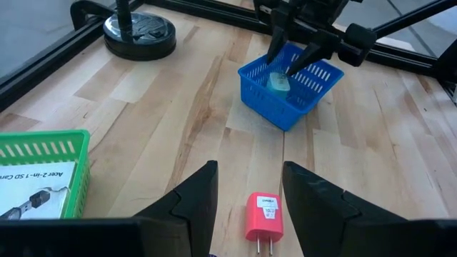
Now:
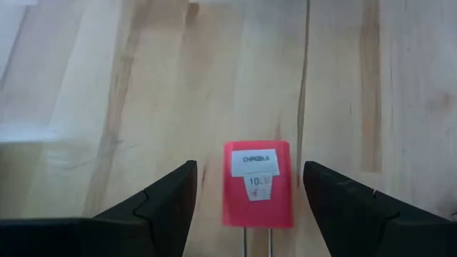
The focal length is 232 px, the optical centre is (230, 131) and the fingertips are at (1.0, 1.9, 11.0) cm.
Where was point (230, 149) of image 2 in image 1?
[256, 195]
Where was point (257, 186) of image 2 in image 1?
[268, 212]
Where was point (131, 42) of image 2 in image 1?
[190, 137]
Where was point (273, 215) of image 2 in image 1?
[276, 226]
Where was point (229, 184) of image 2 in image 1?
[256, 210]
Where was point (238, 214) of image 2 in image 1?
[260, 224]
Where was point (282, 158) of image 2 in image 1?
[279, 202]
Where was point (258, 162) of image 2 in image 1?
[268, 202]
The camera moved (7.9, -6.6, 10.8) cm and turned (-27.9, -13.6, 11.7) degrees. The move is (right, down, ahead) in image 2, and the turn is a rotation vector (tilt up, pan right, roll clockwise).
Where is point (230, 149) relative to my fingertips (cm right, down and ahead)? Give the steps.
Match in image 1: (256, 195)
Lens distortion: small
Without the rotation = (256, 195) rotated by (27.9, 13.6, -11.7) degrees = (316, 67)
Parallax in x = 316 − 230 = 86 px
Pixels from centre = 316 − 230 = 86 px
Depth = (focal length × move right − pixels from centre × move ahead) ÷ parallax = (232 × 7.9 − 86 × 10.8) ÷ 86 = (1832.8 − 928.8) ÷ 86 = 904 ÷ 86 = 10.5 cm
Right of the camera = (x − centre x) × depth ÷ focal length = (230 − 230) × 10.5 ÷ 232 = 0.0 cm
Down from the camera = (y − centre y) × depth ÷ focal length = (149 − 131) × 10.5 ÷ 232 = 0.8 cm
Offset = (right, down, depth) − fingertips = (0.0, 0.8, 10.5) − (1.0, 1.9, 11.0) = (-1.0, -1.1, -0.5) cm
Between the fingers? maybe
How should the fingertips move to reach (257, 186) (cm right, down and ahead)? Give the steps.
Match in image 1: (268, 212)
Lens distortion: small
Without the rotation = (268, 212) rotated by (27.9, 13.6, -11.7) degrees = (331, 82)
Parallax in y = 82 − 186 = -104 px
Pixels from centre = 82 − 131 = -49 px
Depth = (focal length × move down − pixels from centre × move ahead) ÷ parallax = (232 × (-6.6) − (-49) × 10.8) ÷ (-104) = (-1531.2 − (-529.2)) ÷ (-104) = -1002 ÷ (-104) = 9.6 cm
Right of the camera = (x − centre x) × depth ÷ focal length = (257 − 230) × 9.6 ÷ 232 = 1.1 cm
Down from the camera = (y − centre y) × depth ÷ focal length = (186 − 131) × 9.6 ÷ 232 = 2.3 cm
Offset = (right, down, depth) − fingertips = (1.1, 2.3, 9.6) − (1.0, 1.9, 11.0) = (0.1, 0.4, -1.4) cm
Between the fingers? yes
